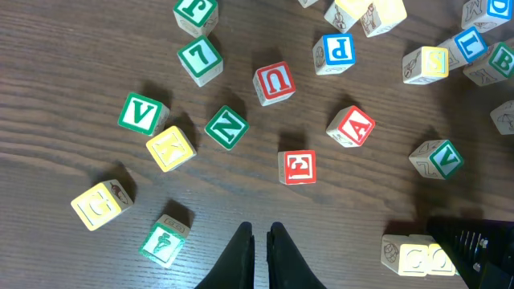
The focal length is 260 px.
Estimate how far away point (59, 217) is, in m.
0.237
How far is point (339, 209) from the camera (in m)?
0.272
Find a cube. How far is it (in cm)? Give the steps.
Pixel: (352, 127)
Edge pixels: (339, 143), (363, 111)
Apparent size = sqrt((363 - 339)^2 + (143 - 111)^2) = 40 px
Physical size: about 3.9 cm
Depth = focal length * physical size / apparent size = 260 * 3.9 / 40 = 25.4 cm
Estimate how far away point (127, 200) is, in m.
0.237
